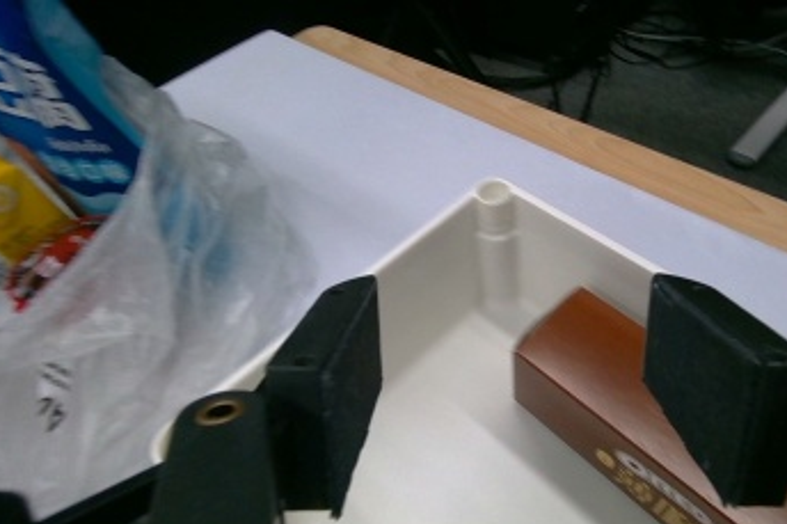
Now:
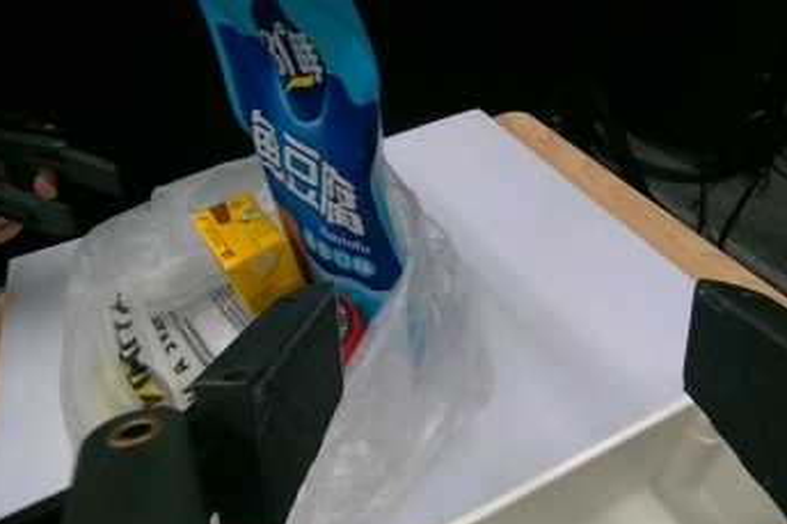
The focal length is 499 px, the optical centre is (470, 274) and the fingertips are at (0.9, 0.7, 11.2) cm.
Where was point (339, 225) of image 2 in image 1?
[59, 126]
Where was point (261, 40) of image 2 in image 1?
out of view
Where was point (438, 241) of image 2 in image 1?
[218, 143]
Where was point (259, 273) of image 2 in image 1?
out of view
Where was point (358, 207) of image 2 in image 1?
[62, 92]
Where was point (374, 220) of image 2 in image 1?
[85, 103]
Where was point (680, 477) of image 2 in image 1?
[500, 291]
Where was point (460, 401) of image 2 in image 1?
[277, 290]
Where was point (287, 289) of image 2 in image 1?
[52, 228]
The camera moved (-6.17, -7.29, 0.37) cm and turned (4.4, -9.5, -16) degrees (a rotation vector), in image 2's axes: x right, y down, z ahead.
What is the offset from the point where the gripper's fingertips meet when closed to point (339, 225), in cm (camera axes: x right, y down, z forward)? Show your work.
In image 1: (59, 126)
Lens distortion: small
With the camera's turn undone = (59, 126) rotated by (-4.4, 9.5, 16) degrees = (232, 96)
Disparity in y = 96 − 225 = -129 px
Pixels from centre = 96 − 274 = -178 px
Depth = (focal length × move down − pixels from centre × move ahead) ÷ disparity = (499 × (-7.29) − (-178) × 0.37) ÷ (-129) = (-3637.71 − (-65.86)) ÷ (-129) = -3571.85 ÷ (-129) = 27.7 cm
Right of the camera = (x − centre x) × depth ÷ focal length = (339 − 470) × 27.7 ÷ 499 = -7.3 cm
Down from the camera = (y − centre y) × depth ÷ focal length = (225 − 274) × 27.7 ÷ 499 = -2.7 cm
From the fingertips = (right, down, depth) − fingertips = (-7.3, -2.7, 27.7) − (0.9, 0.7, 11.2) = (-8.2, -3.4, 16.5) cm
Between the fingers? no
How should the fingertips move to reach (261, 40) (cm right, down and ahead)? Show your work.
In image 1: out of view, so can't triangulate
Depth by eye ≈ 26.7 cm
Right of the camera ≈ -11.3 cm
Down from the camera ≈ -12.7 cm
From the fingertips = (right, down, depth) − fingertips = (-11.3, -12.7, 26.7) − (0.9, 0.7, 11.2) = (-12.2, -13.4, 15.5) cm
Between the fingers? no
